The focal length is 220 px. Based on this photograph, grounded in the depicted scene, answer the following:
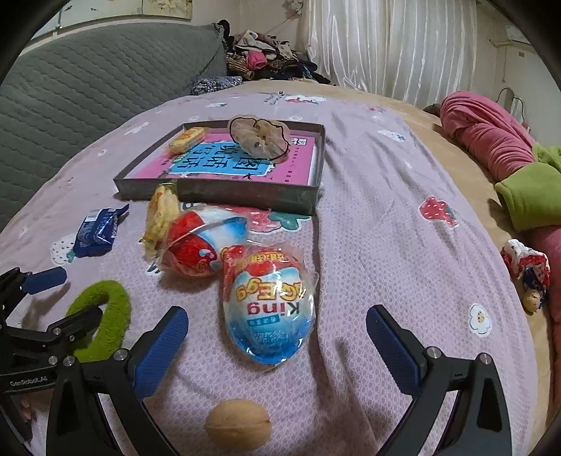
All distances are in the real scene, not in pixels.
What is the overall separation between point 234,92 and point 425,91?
7.975 ft

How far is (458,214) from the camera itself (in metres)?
0.228

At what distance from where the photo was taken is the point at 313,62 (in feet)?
5.440

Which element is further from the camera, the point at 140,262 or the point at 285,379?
the point at 140,262

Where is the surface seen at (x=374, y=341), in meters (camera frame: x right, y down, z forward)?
(0.051, 0.050, 0.097)

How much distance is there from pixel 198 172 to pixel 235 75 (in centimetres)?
162.4

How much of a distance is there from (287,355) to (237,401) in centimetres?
3.9

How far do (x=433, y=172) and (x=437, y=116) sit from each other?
4.359ft

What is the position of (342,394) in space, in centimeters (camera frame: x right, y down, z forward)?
(3.8, 9.0, 10.3)

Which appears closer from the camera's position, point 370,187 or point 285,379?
point 285,379

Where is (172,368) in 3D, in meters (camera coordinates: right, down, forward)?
(-0.069, 0.081, 0.111)

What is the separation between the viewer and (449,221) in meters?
0.213

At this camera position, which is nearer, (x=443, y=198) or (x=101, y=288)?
(x=101, y=288)

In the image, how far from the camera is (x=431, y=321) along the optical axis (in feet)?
0.430

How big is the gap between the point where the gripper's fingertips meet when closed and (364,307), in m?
0.065

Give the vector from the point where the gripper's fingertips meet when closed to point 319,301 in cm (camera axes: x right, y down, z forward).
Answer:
(2.8, 0.4, 2.0)

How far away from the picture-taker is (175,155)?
0.343 metres

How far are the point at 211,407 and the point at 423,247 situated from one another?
0.230 m

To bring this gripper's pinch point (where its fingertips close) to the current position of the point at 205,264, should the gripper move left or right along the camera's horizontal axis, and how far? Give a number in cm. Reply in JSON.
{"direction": "left", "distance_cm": 5.0}

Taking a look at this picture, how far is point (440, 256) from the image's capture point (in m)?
0.176

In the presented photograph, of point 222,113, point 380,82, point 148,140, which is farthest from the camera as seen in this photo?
point 380,82

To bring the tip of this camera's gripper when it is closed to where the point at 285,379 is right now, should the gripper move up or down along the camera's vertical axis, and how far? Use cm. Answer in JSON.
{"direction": "down", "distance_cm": 4.6}

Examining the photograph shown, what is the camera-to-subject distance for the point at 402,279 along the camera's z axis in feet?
0.530

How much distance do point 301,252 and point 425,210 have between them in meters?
0.181

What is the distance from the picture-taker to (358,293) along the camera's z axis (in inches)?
6.04

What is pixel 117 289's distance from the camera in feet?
0.430

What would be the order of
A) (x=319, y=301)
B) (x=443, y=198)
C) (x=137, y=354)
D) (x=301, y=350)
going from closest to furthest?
(x=137, y=354) → (x=301, y=350) → (x=319, y=301) → (x=443, y=198)
